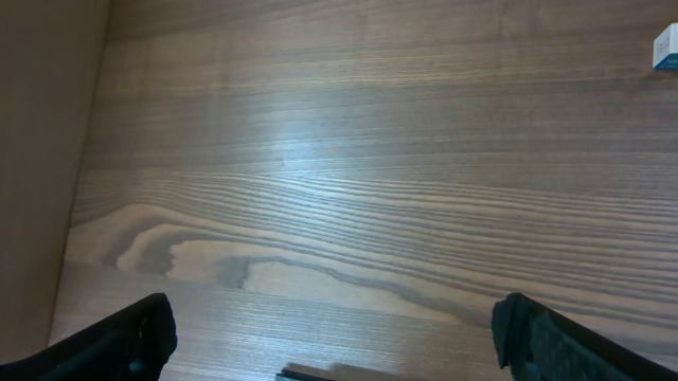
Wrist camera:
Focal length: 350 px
Pixel (x=418, y=107) lies at roughly 0.412 metres from the camera.
Compared with pixel (x=92, y=336), pixel (x=632, y=126) is farther from the lens by 0.275 metres.
Pixel (x=517, y=316) lies at roughly 0.090 metres from the camera.
Comparing how far pixel (x=534, y=137) and pixel (x=140, y=132) are from the camera, the farther is pixel (x=140, y=132).
As far as I can tell, pixel (x=439, y=287) is 0.374 metres from the camera.
The Euclidean distance from pixel (x=632, y=126) to pixel (x=92, y=336) measures 0.451 metres.
In the real scene, pixel (x=439, y=287) and pixel (x=140, y=132) are separated by 0.494 metres, point to point.
Going straight from pixel (x=418, y=107) to pixel (x=517, y=316) covers 0.352 metres.
